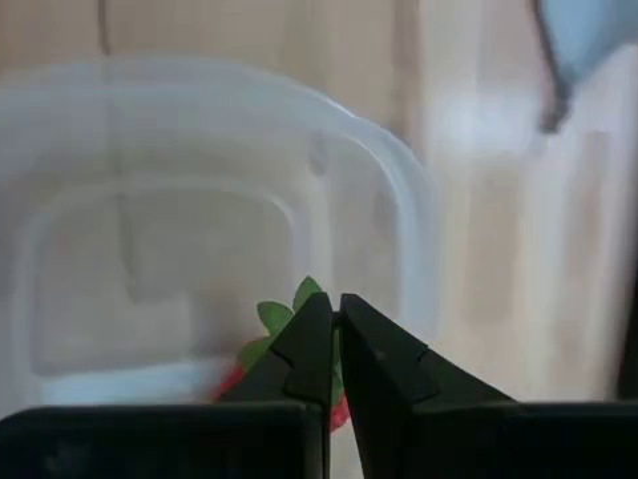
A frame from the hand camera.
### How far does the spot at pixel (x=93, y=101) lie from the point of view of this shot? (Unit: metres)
0.14 m

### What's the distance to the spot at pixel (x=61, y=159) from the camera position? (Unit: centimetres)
14 cm

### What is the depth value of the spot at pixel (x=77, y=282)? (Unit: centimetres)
15 cm

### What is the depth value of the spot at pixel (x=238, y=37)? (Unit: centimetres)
16 cm

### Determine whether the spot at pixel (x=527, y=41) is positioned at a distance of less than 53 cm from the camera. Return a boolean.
True

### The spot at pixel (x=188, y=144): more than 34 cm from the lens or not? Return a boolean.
False

